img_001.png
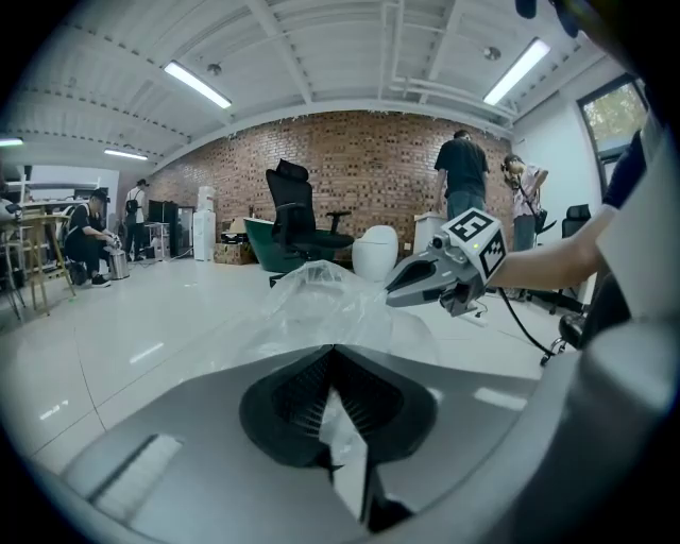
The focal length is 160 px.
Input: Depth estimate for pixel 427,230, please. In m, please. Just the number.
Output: 1.63
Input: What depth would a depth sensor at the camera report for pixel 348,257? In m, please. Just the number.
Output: 2.26
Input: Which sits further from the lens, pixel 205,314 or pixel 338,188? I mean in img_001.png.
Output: pixel 338,188
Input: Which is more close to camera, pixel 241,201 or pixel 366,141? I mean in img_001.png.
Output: pixel 366,141
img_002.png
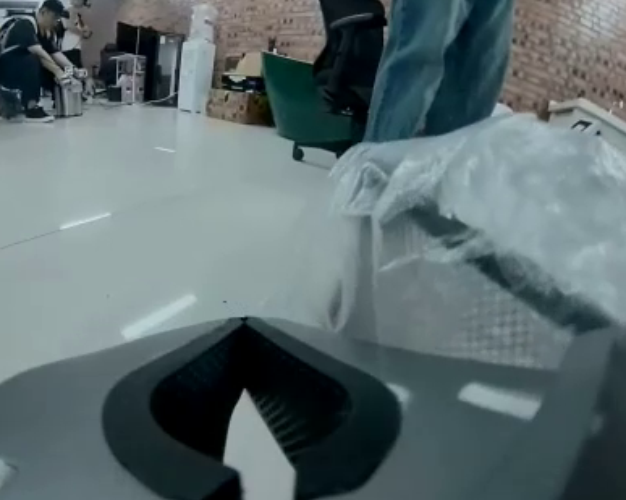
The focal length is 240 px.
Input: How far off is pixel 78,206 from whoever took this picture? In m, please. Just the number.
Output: 0.41
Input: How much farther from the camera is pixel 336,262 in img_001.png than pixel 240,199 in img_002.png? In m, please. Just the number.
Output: 1.64
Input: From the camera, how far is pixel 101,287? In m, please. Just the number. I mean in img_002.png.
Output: 0.29
